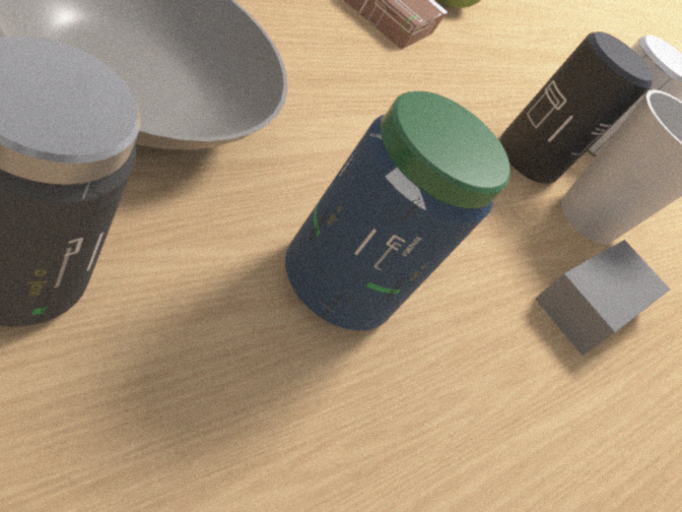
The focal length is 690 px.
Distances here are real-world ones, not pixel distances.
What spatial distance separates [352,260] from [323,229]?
0.03 meters

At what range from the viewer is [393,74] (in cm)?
62.2

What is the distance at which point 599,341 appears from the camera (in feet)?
1.60

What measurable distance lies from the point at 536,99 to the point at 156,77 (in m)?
0.32

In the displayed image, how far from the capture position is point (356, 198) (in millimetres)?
346

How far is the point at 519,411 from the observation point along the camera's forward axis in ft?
1.42

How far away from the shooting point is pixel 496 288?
1.640ft

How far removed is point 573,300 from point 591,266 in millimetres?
39

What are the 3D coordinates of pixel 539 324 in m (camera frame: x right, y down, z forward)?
(0.142, 0.049, 0.497)

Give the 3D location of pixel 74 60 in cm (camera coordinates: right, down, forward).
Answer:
(-10.4, -7.7, 26.9)

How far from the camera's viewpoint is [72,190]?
0.25 metres

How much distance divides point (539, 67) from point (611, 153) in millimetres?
262

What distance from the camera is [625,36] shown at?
1.03 m

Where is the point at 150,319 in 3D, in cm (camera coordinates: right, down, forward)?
(-9.6, 3.2, 34.6)

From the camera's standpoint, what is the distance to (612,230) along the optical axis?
595 mm

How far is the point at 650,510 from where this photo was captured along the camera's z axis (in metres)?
0.43
